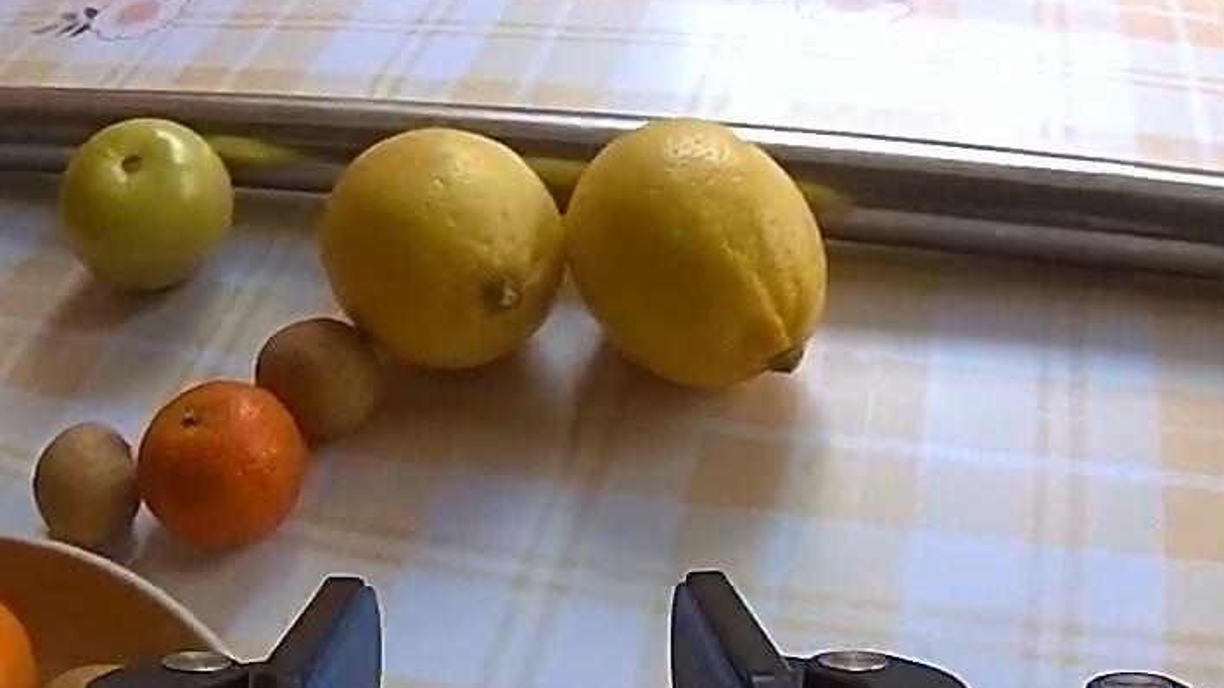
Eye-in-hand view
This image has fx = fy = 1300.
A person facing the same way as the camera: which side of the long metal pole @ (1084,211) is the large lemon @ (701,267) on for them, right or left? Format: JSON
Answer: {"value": "left"}
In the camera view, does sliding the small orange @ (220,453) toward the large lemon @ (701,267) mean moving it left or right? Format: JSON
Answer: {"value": "right"}
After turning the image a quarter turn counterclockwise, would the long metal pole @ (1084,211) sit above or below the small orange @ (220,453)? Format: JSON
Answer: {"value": "above"}
